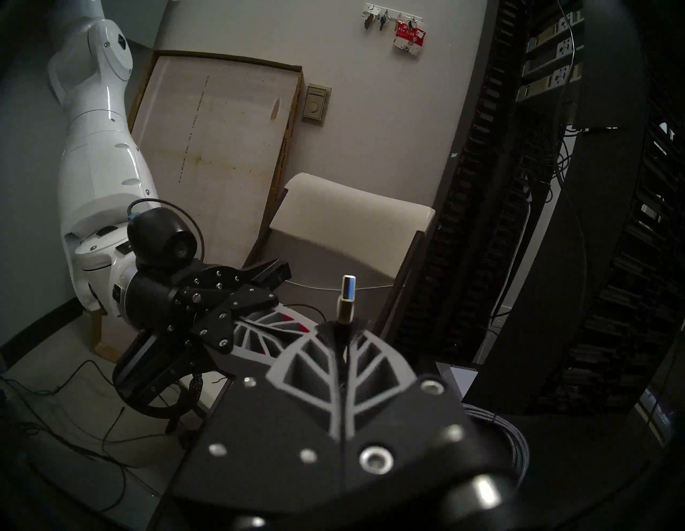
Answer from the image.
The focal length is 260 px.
Measured from the camera, is the point at (414,274) farther than the point at (277,412)?
yes
Determine whether the point at (530,325) is positioned at a distance of less than 0.3 meters from the camera.
no
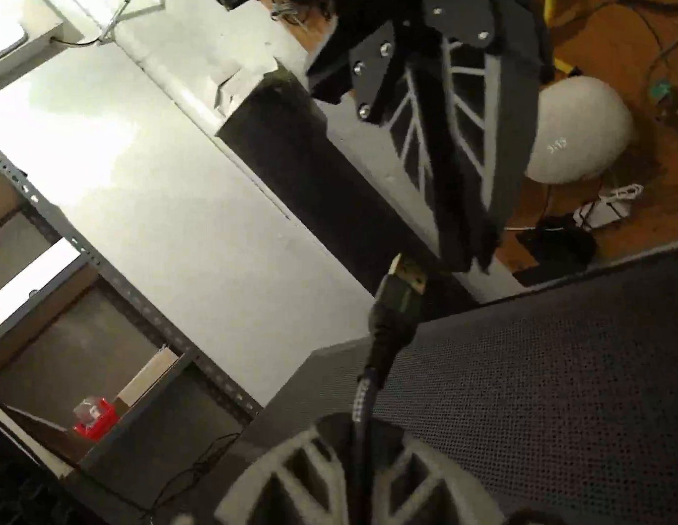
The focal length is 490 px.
Measured from the camera, is the point at (285,235) farther than the point at (537,378)?
yes
Determine whether the point at (630,75) is positioned at a distance of less than 0.6 meters from the camera.
no
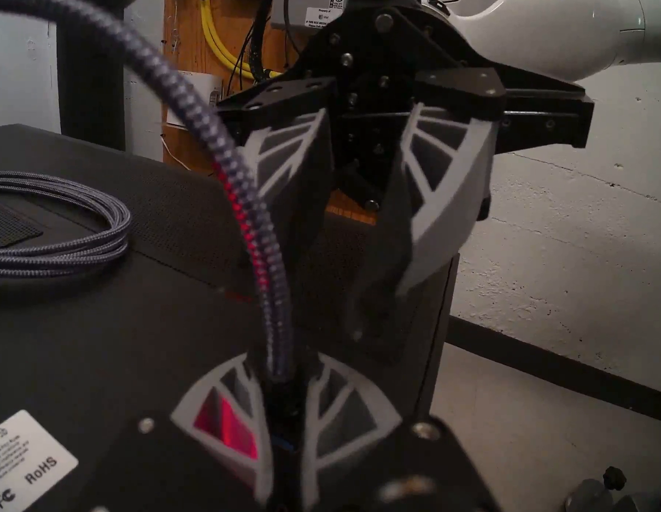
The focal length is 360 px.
Measured from the camera, is the point at (29,169) farther than the point at (510,351)?
no
Determine whether the point at (154,147) is positioned at a distance of less than 0.8 meters from the camera.
no
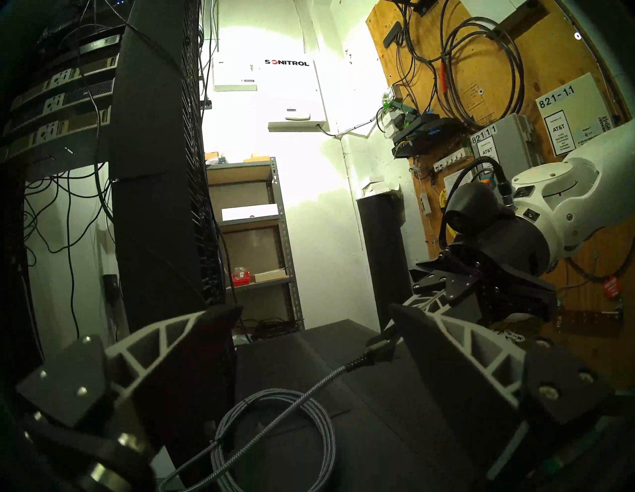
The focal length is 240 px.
Measured from the camera, is the point at (501,50) farther than the point at (188,199)?
yes
Determine whether the point at (464,401) is positioned at a distance of less than 0.027 meters from the camera.
no
